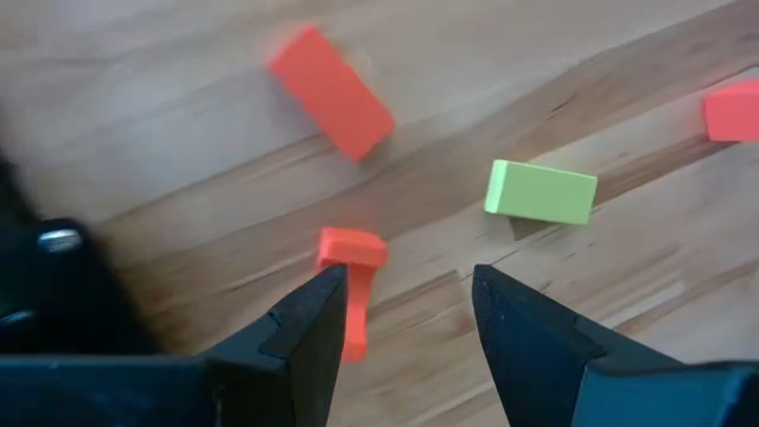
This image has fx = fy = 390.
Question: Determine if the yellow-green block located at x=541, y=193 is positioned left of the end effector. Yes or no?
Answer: No.

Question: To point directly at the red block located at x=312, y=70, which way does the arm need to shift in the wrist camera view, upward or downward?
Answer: Up.

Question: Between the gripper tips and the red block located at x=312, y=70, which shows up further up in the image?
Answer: The red block located at x=312, y=70.

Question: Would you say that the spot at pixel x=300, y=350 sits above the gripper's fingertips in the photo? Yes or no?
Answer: No.

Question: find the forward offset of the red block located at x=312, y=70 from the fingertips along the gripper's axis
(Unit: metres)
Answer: About 0.094 m.

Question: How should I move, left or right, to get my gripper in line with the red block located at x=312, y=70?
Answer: Left.

